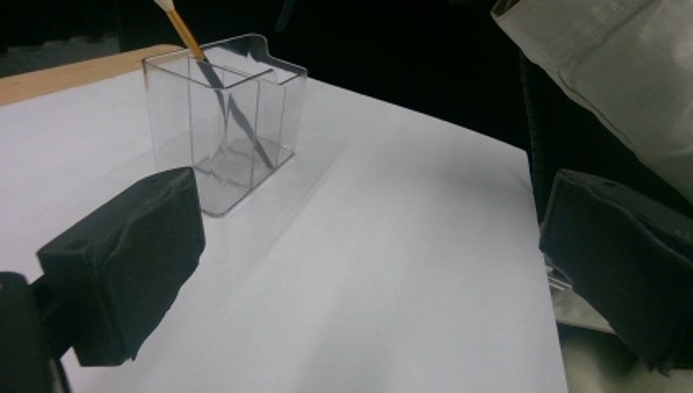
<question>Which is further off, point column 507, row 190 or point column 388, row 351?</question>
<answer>point column 507, row 190</answer>
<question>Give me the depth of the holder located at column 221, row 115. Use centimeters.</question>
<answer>22.1 cm</answer>
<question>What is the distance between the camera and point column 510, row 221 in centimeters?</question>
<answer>35.0 cm</answer>
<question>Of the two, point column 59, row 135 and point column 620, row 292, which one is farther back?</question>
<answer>point column 59, row 135</answer>
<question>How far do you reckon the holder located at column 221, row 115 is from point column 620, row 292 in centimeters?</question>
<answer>21.3 cm</answer>
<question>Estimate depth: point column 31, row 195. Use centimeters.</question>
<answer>24.7 cm</answer>
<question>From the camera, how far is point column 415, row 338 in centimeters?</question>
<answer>22.1 cm</answer>
